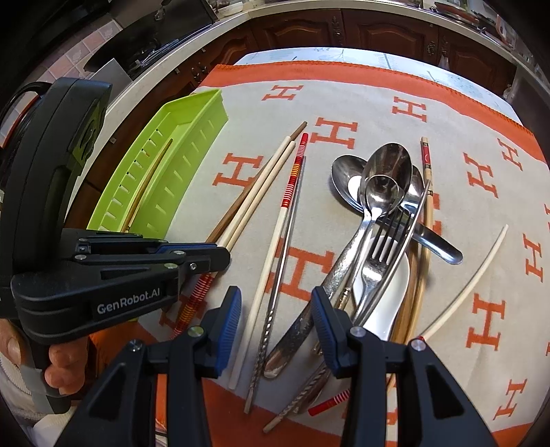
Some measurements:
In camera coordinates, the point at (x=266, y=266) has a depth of 157 millimeters.
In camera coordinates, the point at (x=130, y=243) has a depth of 121 millimeters.
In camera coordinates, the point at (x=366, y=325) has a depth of 114 millimeters.
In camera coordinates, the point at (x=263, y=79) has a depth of 278 millimeters.
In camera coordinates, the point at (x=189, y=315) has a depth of 158 millimeters.
